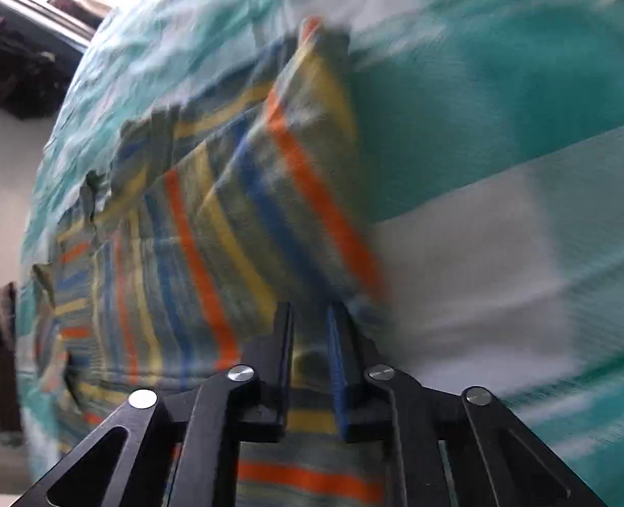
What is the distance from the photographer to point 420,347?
9.8 centimetres

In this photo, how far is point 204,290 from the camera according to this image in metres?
0.15

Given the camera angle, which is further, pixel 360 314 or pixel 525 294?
pixel 360 314

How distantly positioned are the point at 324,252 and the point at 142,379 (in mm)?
146

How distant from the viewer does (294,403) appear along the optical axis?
0.11 m

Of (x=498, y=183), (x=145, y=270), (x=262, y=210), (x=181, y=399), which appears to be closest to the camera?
(x=181, y=399)

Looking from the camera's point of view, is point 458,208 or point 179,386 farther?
point 179,386

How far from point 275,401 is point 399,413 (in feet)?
0.10

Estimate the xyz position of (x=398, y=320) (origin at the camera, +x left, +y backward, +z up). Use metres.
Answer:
(-0.029, -0.102, -0.023)

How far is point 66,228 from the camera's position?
300 mm

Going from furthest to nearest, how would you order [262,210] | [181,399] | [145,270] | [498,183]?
1. [145,270]
2. [262,210]
3. [498,183]
4. [181,399]

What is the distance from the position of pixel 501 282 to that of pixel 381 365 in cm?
4.7

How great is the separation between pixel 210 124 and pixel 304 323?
132 mm

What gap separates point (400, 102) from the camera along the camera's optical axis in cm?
11.9

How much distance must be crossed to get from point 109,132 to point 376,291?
1.123 feet

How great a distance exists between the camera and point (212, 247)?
0.14 m

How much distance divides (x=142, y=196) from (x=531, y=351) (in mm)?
232

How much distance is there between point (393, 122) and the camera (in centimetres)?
11.9

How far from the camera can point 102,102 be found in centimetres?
36.0

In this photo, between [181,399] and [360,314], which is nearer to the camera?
[181,399]

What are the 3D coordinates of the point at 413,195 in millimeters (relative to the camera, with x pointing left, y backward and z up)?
(-36, -108, 20)

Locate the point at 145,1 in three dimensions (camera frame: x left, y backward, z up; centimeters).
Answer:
(38.4, -47.6, 57.1)

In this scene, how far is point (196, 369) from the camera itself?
144 millimetres
